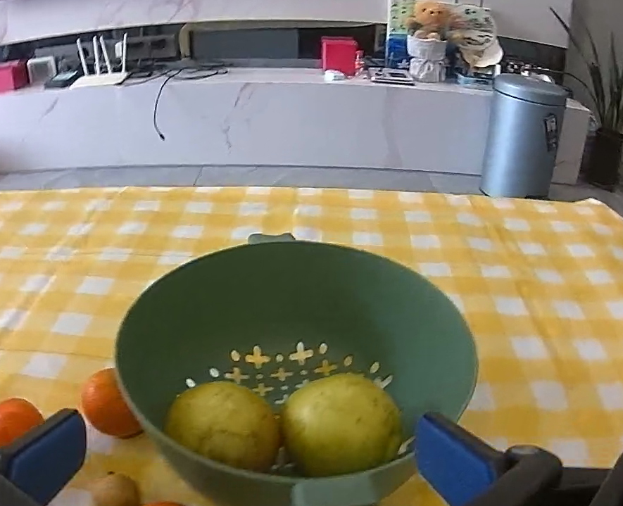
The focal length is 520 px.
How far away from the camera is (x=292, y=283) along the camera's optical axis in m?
0.367

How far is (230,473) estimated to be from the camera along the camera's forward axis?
7.83 inches

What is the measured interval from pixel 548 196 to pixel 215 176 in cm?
115.5

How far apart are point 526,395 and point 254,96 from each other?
60.58 inches

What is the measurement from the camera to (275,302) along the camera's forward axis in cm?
36.8

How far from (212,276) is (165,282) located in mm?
36

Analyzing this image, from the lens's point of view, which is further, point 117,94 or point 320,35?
point 320,35

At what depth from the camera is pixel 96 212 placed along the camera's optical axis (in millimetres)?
579

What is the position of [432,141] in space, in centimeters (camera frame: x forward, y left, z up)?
(178.4, -42.5, 39.0)

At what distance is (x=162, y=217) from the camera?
0.570 metres

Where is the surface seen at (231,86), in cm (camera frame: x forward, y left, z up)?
(169.9, 25.8, 55.9)

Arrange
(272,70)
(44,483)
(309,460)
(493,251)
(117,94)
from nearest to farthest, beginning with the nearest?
(44,483) → (309,460) → (493,251) → (117,94) → (272,70)

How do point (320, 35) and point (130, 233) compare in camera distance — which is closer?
point (130, 233)

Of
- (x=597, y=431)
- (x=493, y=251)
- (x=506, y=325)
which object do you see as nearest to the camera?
(x=597, y=431)

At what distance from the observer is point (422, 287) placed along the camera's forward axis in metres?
0.331

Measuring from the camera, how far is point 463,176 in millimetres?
1827

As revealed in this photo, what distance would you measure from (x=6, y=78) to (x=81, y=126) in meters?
0.461

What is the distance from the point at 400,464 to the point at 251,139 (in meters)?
1.667

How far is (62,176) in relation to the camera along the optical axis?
5.771 feet

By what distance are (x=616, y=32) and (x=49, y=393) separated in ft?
7.592

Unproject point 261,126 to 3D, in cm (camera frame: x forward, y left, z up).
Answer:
(176.4, 16.4, 43.3)

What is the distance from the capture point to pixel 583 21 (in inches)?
70.55

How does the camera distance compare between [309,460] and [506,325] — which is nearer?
[309,460]
